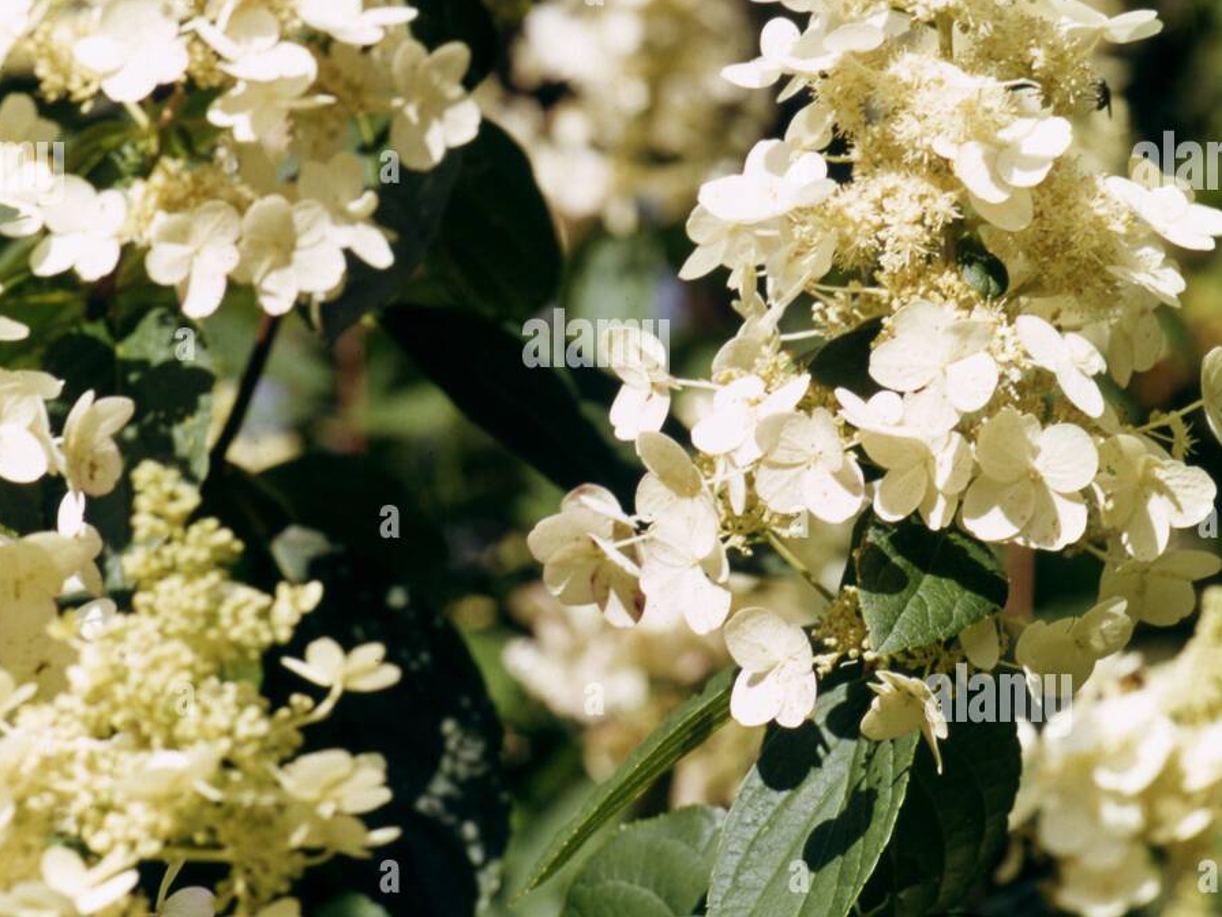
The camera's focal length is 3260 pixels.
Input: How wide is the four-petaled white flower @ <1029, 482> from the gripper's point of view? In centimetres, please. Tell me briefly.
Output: It's about 2.6 cm across.
